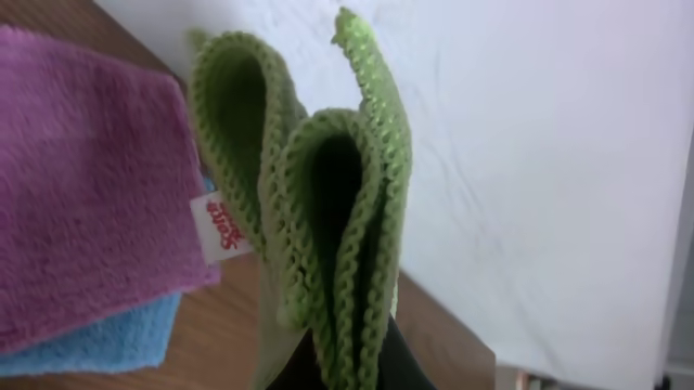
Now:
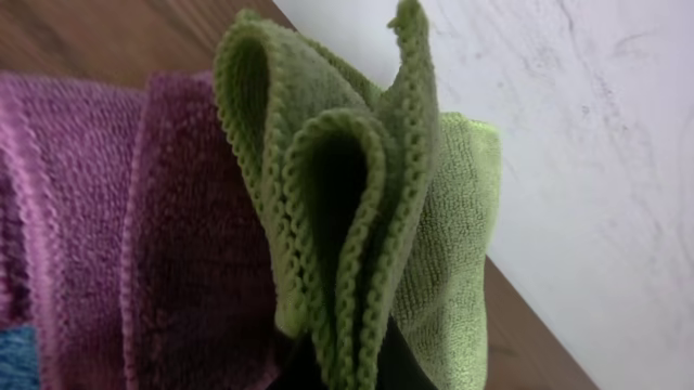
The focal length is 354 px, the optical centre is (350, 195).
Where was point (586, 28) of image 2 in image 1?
[348, 0]
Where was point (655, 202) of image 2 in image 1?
[437, 145]
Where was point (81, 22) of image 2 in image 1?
out of view
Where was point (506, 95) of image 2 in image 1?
[306, 58]
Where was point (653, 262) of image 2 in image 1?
[450, 195]
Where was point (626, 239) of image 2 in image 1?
[427, 179]
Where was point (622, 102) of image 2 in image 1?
[392, 63]
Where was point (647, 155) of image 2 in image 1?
[421, 107]
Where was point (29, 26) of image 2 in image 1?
out of view
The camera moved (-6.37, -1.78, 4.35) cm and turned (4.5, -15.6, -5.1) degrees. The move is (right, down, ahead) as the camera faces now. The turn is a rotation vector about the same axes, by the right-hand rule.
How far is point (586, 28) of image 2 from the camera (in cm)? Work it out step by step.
In image 1: (348, 0)
Lens distortion: small
Without the rotation = (348, 0) rotated by (-4.5, 15.6, 5.1) degrees = (461, 32)
Disparity in x = 461 - 586 = -125 px
Pixels from centre = 461 - 350 = 111 px
Depth = (focal length · move right - pixels from centre · move ahead) / disparity = (354 · (-6.37) - 111 · 4.35) / (-125) = (-2254.98 - 482.85) / (-125) = -2737.83 / (-125) = 21.9 cm
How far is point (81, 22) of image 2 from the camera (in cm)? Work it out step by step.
In image 1: out of view, so can't triangulate
Depth ≈ 16.9 cm
